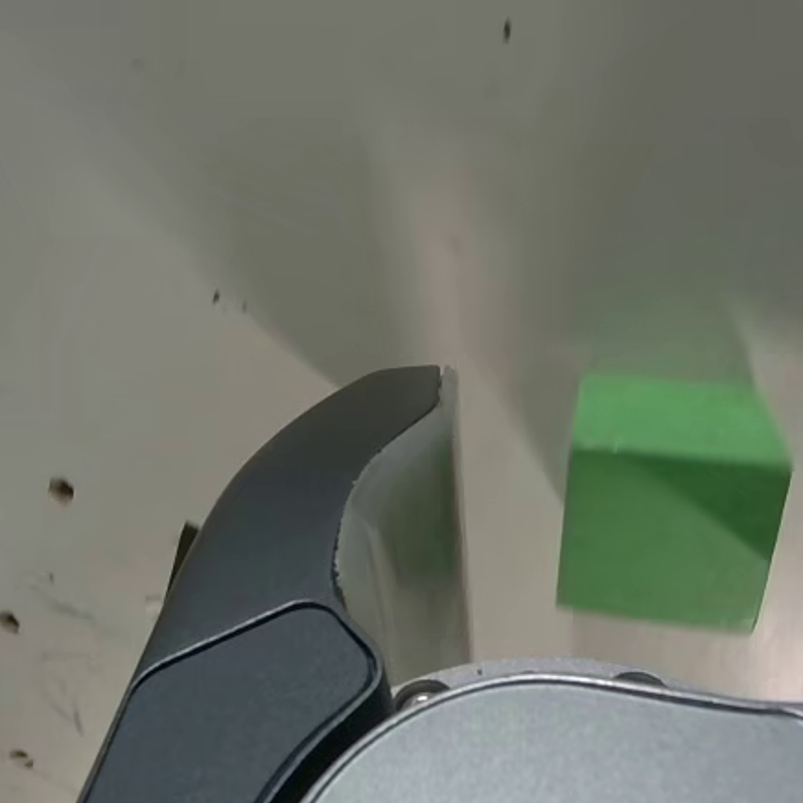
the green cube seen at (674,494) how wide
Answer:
Looks like 4.0 centimeters.
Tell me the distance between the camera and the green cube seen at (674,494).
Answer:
Roughly 13.7 centimeters from the viewpoint.
